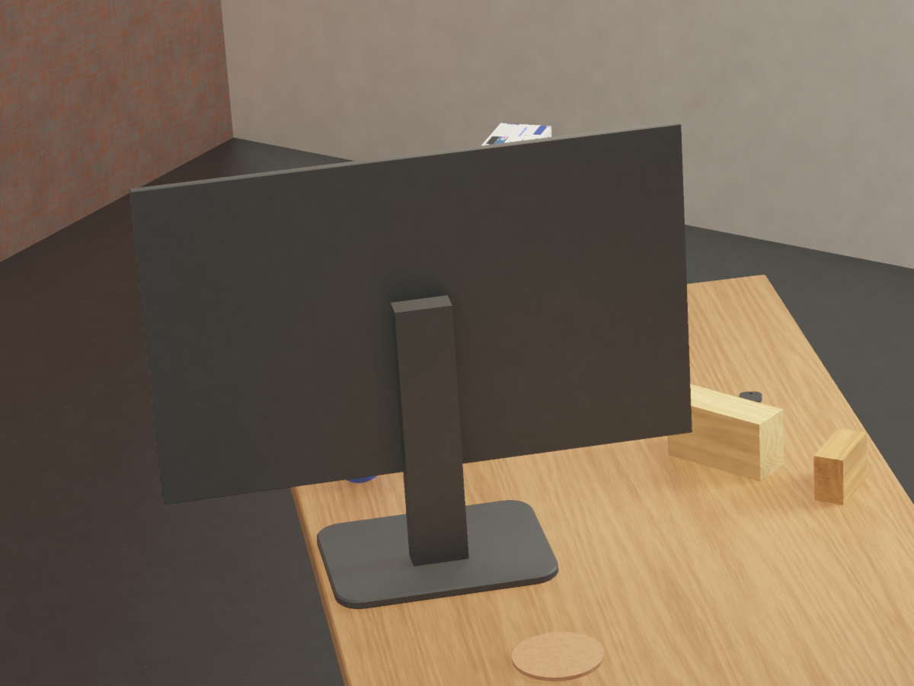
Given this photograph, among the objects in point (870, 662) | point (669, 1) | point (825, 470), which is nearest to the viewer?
point (870, 662)

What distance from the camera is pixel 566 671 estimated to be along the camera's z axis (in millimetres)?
3145

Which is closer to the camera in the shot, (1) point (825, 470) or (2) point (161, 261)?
(2) point (161, 261)

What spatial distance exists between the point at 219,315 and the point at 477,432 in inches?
11.26

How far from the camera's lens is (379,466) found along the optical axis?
130.66 inches

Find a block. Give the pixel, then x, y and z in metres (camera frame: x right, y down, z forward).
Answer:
(731, 434), at (0.279, 0.093, 3.485)

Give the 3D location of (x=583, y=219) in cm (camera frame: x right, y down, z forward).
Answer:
(12.0, -11.7, 325.5)

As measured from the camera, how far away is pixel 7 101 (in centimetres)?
641.6

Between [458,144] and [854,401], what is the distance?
1279mm

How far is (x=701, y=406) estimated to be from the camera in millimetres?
3502

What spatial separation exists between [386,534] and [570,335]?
0.29 meters

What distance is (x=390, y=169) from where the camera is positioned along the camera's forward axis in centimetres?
319.9

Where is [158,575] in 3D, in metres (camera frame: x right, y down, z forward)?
(-0.460, 0.358, 5.288)

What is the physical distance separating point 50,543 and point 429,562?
216.0 cm

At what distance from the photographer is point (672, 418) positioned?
3356mm

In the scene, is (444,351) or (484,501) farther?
(484,501)

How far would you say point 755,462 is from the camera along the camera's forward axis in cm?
347.7

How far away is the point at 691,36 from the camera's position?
628.0 centimetres

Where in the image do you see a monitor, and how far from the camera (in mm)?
[417, 337], 3242 mm
